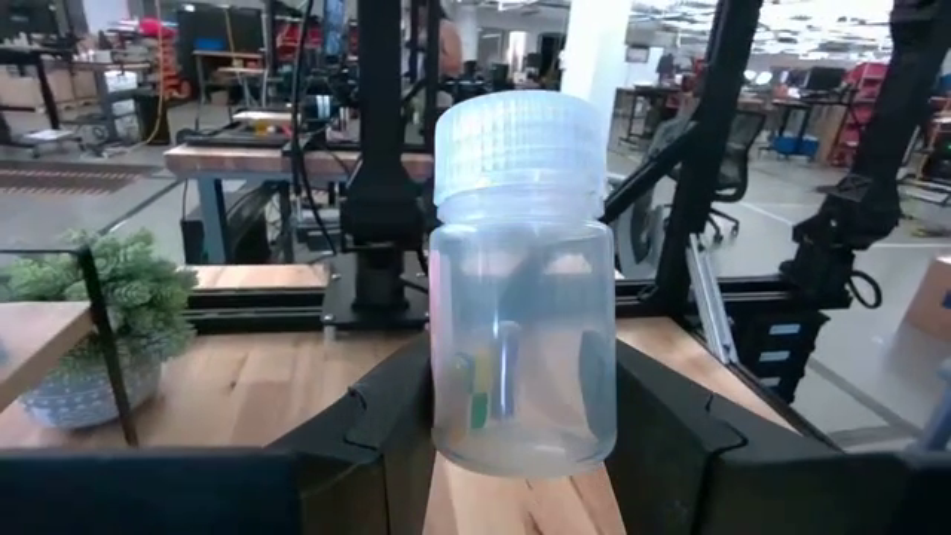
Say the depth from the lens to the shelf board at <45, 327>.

24.0 centimetres

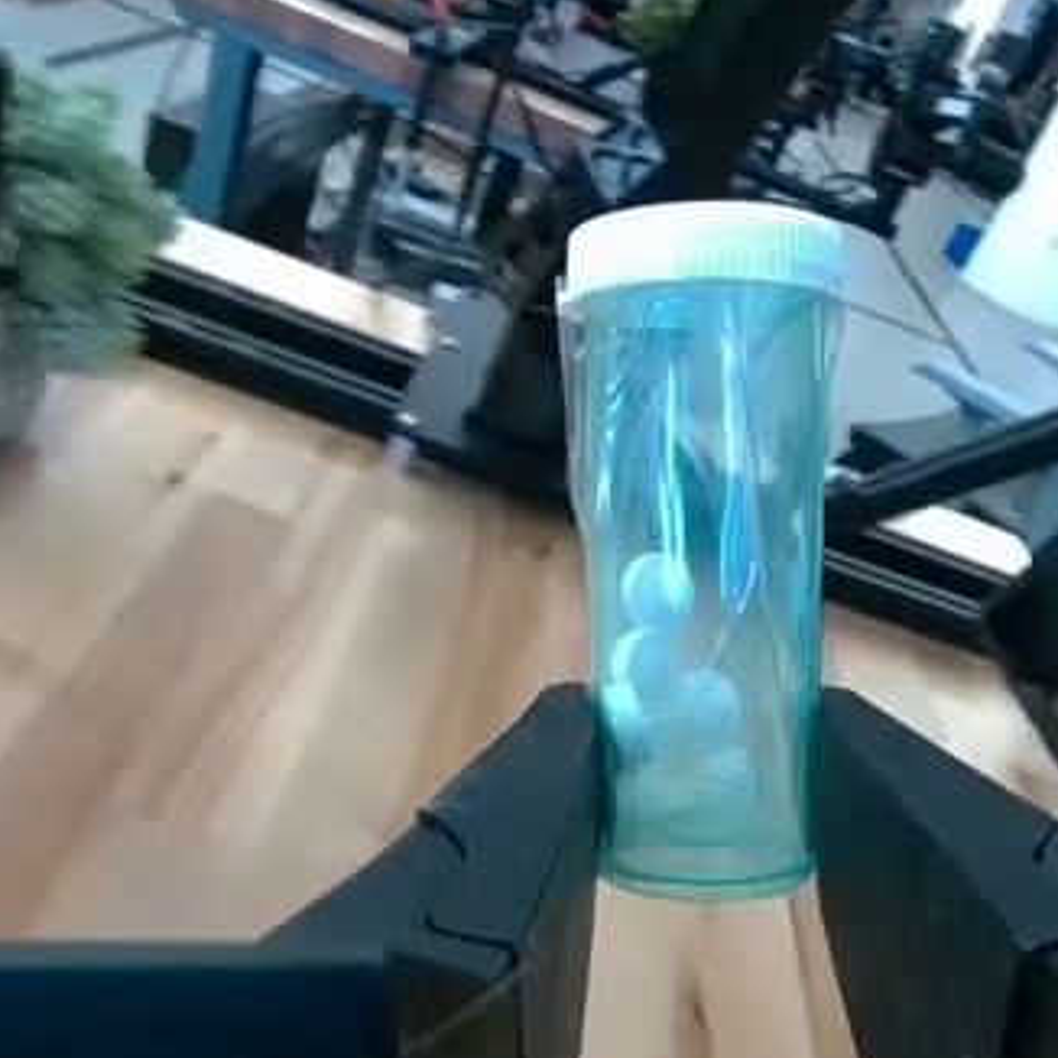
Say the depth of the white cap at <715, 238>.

9.5 centimetres

